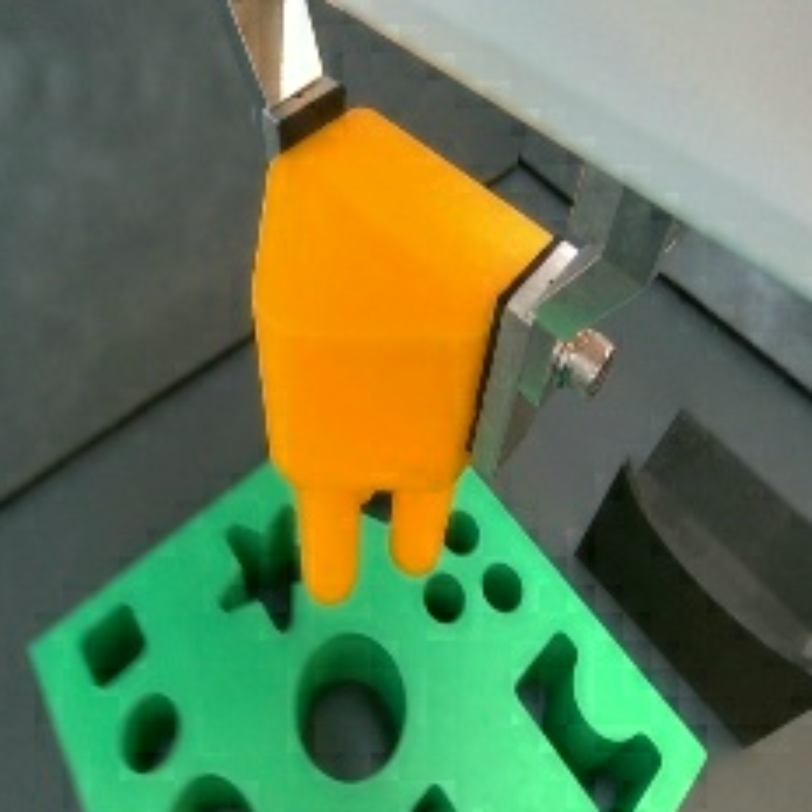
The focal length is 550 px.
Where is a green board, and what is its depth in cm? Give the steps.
Pixel: (530, 750)
Opposite edges: (40, 678), (642, 678)
Span in pixels = 642 − 40 = 602 px
Actual span ≈ 28.3 cm
Distance from the camera = focal length × actual span ÷ span in pixels = 550 × 28.3 ÷ 602 = 25.9 cm
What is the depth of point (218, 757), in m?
0.238
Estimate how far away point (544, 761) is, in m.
0.243
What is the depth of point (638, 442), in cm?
39.4
